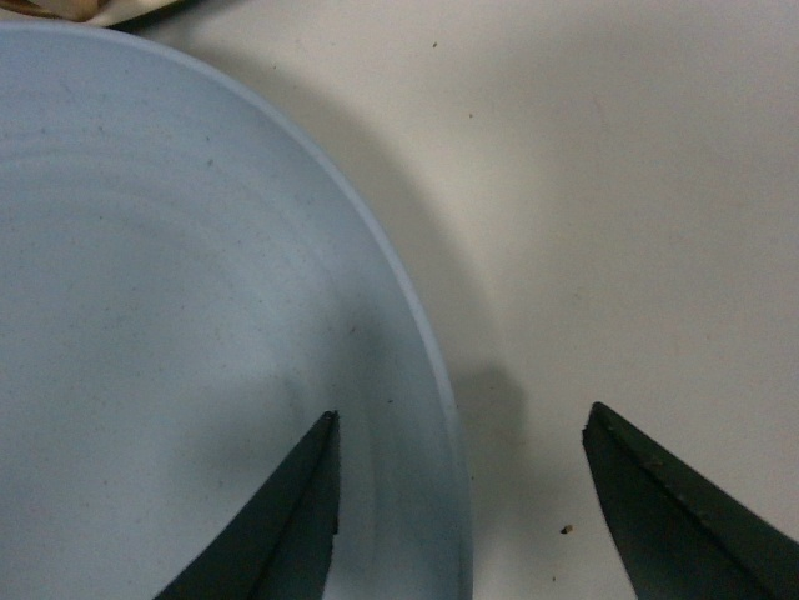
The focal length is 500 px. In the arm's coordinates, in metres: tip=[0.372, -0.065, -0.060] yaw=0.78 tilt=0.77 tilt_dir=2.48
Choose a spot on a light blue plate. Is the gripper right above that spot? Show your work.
Light blue plate: pixel (206, 293)
Going straight down, the gripper lands at: (439, 417)
Error right in the picture ≈ -0.059 m
Error up in the picture ≈ 0.030 m
Picture right, in the arm's axes = (cos(yaw), sin(yaw)) = (cos(0.78), sin(0.78)) = (0.711, 0.703)
Picture up, in the arm's axes = (-sin(yaw), cos(yaw)) = (-0.703, 0.711)
Move = error right × picture right + error up × picture up = -0.059 × (0.711, 0.703) + 0.030 × (-0.703, 0.711) = (-0.063, -0.020) m
Target = tip + move = (0.372, -0.065) + (-0.063, -0.020) = (0.309, -0.085) m
Length of the move = √((-0.063)² + (-0.020)²) = 0.066 m
Lined up (within 0.02 m)? 0.066 ≥ 0.02, so no
